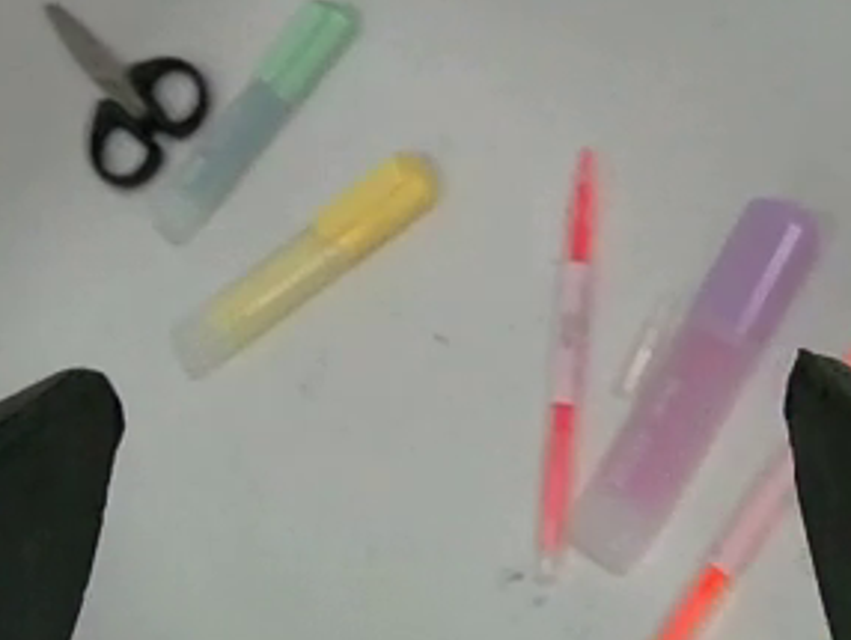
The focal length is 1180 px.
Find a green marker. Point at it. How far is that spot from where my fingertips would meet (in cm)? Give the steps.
Where the fingertips would meet: pixel (449, 390), depth ~ 14.9 cm
Green marker: pixel (322, 28), depth ~ 48.5 cm
Ahead = object depth - fingertip depth = 48.5 - 14.9 = 33.6 cm
Right of the fingertips ~ -6.4 cm
Down from the fingertips ~ -10.5 cm
Total distance = sqrt(ahead**2 + right**2 + down**2) = sqrt(33.6**2 + (-6.4)**2 + (-10.5)**2) = 35.8 cm
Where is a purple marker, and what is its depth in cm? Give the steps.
Location: (766, 260)
Edge pixels: (593, 558), (794, 206)
Apparent span = sqrt((794 - 593)**2 + (558 - 206)**2) = 405 px
Actual span ~ 11.9 cm
Distance = focal length * actual span / apparent span = 1180 * 11.9 / 405 = 34.7 cm
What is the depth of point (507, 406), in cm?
38.4
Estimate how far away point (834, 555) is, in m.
0.13
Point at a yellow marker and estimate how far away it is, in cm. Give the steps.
Location: (403, 186)
Edge pixels: (179, 356), (434, 165)
Apparent span = sqrt((434 - 179)**2 + (356 - 165)**2) = 319 px
Actual span ~ 12.4 cm
Distance = focal length * actual span / apparent span = 1180 * 12.4 / 319 = 45.9 cm
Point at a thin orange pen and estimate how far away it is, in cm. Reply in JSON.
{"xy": [772, 495], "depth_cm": 32.9}
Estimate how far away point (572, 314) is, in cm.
38.5
